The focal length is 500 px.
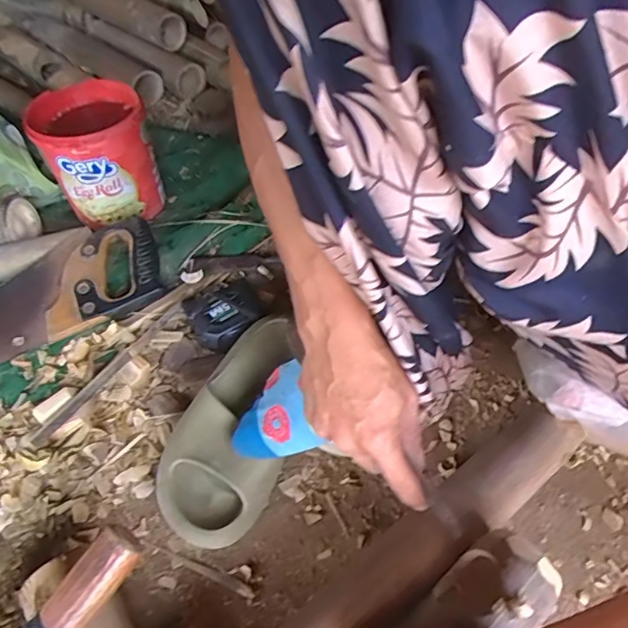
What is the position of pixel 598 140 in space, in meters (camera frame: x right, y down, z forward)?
(0.115, -0.071, 0.198)

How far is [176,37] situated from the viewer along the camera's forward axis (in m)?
0.892

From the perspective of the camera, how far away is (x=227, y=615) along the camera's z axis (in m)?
0.436

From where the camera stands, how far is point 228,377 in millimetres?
523

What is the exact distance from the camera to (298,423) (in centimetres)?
44.3

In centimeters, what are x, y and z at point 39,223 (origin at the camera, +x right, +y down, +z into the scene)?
(-38.4, -12.7, 70.0)

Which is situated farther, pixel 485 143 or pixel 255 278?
pixel 255 278

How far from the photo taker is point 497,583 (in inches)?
13.92

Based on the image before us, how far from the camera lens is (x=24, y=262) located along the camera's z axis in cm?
61.9

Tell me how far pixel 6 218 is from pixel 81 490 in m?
0.369

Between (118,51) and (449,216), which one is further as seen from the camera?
(118,51)

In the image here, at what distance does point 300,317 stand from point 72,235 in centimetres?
41.0

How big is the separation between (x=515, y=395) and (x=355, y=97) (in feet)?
1.420

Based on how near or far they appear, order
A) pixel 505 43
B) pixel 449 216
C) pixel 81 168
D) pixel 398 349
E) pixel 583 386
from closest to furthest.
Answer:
pixel 505 43 → pixel 449 216 → pixel 398 349 → pixel 583 386 → pixel 81 168

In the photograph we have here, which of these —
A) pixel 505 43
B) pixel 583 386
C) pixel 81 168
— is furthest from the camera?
pixel 81 168

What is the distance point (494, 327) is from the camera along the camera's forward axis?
59.4cm

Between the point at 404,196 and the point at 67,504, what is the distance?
1.482ft

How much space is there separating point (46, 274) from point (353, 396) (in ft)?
1.477

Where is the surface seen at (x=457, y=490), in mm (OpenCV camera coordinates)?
(124, 152, 428)

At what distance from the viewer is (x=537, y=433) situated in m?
0.457

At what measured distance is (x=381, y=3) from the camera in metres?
0.162

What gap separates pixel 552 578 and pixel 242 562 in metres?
0.261

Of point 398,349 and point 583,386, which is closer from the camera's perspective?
point 398,349
